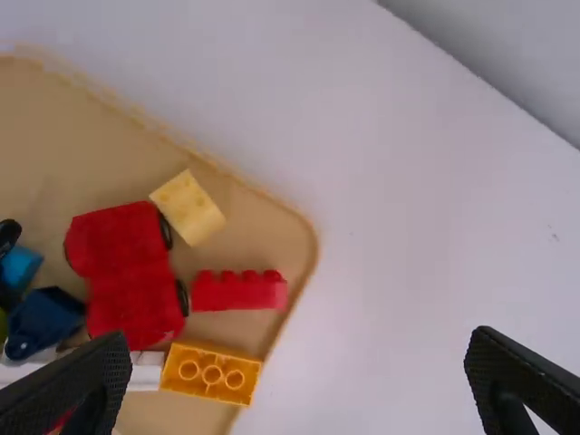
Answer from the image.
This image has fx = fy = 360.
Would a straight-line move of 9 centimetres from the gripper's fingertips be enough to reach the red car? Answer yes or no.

no

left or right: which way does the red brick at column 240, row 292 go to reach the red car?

left

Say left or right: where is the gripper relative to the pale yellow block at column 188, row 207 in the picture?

right

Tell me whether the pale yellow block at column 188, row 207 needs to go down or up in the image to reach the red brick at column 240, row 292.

down

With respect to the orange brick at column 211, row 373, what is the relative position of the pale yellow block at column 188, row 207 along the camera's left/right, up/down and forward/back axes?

1.7 centimetres left, 11.6 centimetres up and 0.3 centimetres forward

